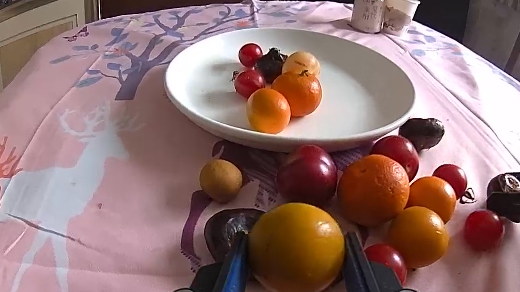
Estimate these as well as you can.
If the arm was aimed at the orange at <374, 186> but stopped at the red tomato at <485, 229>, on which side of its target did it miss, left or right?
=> right
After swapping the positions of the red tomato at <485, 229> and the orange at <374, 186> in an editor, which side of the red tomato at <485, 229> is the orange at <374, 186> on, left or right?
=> right
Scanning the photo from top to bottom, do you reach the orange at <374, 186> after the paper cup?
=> yes
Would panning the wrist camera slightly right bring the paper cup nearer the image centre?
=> yes
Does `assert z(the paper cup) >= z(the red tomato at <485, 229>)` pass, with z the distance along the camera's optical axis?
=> yes
